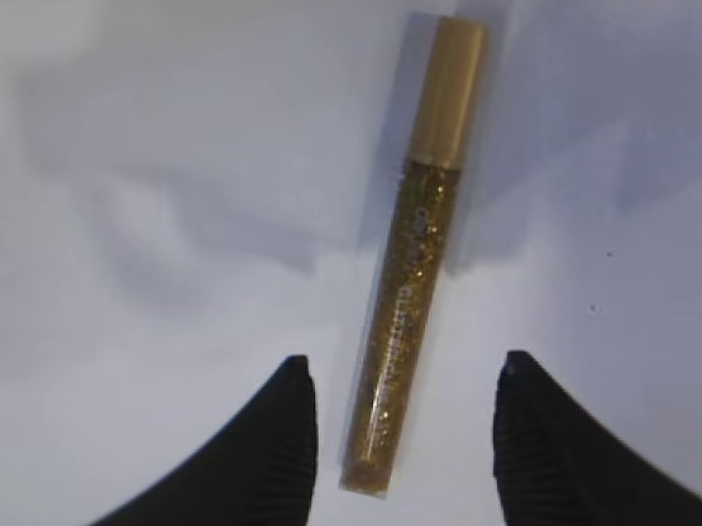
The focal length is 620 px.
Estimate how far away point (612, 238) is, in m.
0.158
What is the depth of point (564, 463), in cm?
8.0
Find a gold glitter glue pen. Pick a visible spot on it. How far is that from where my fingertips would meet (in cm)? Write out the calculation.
Where the fingertips would meet: at (401, 369), depth ≈ 12.1 cm
Gold glitter glue pen: at (425, 200), depth ≈ 14.5 cm
Ahead = object depth − fingertip depth = 14.5 − 12.1 = 2.4 cm
Right of the fingertips ≈ 0.5 cm
Down from the fingertips ≈ -3.5 cm
Total distance = √(ahead² + right² + down²) = √(2.4² + 0.5² + (-3.5)²) = 4.3 cm
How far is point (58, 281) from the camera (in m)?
0.168
